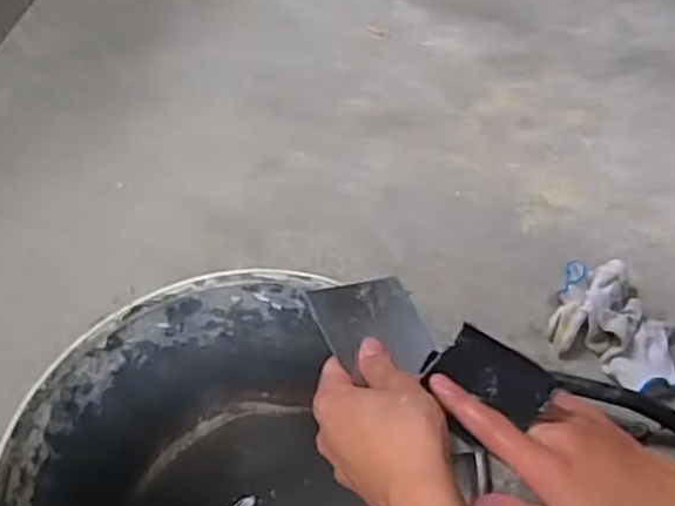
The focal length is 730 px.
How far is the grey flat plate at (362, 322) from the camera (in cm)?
48.4
